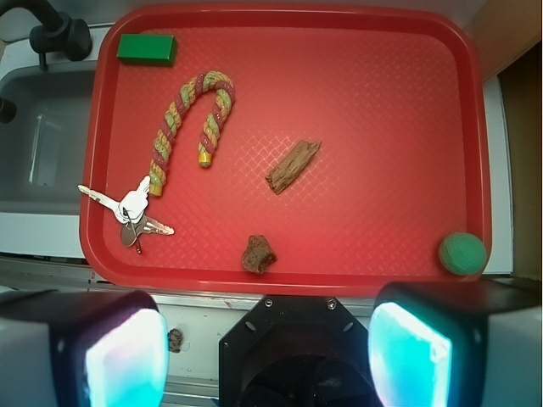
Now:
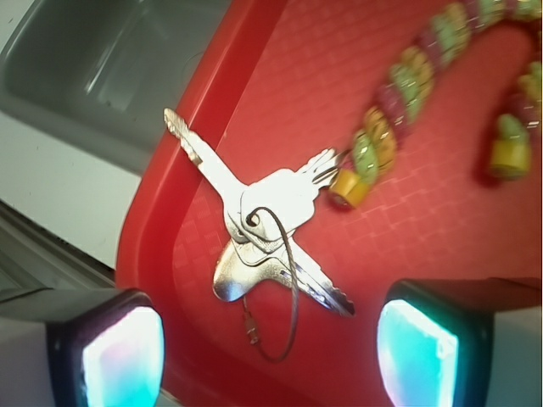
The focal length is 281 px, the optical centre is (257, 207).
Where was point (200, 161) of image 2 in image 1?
[99, 199]
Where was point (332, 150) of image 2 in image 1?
[147, 176]
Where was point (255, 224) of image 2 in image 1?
[128, 215]
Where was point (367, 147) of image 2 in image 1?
[152, 174]
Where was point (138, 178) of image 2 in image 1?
[77, 216]
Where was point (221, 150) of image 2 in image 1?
[106, 192]
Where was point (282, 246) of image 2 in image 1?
[141, 219]
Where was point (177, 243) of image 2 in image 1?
[104, 234]
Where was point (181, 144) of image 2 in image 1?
[89, 196]
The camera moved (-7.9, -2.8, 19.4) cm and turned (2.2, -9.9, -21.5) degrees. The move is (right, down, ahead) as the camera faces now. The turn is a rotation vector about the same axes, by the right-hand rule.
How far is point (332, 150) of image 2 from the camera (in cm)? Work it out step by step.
Same point in image 1: (147, 176)
Lens distortion: small
Without the rotation = (147, 176) rotated by (-2.2, 9.9, 21.5) degrees = (215, 160)
Shift in x = 215 - 332 = -117 px
Pixels from centre = 215 - 257 = -42 px
Depth = (focal length × move right - pixels from centre × move ahead) / shift = (281 × (-7.9) - (-42) × 19.4) / (-117) = (-2219.9 - (-814.8)) / (-117) = -1405.1 / (-117) = 12.0 cm
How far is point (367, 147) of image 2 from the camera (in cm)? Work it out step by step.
Same point in image 1: (152, 174)
Lens distortion: small
Without the rotation = (152, 174) rotated by (-2.2, 9.9, 21.5) degrees = (220, 160)
Shift in x = 220 - 367 = -147 px
Pixels from centre = 220 - 257 = -37 px
Depth = (focal length × move right - pixels from centre × move ahead) / shift = (281 × (-7.9) - (-37) × 19.4) / (-147) = (-2219.9 - (-717.8)) / (-147) = -1502.1 / (-147) = 10.2 cm
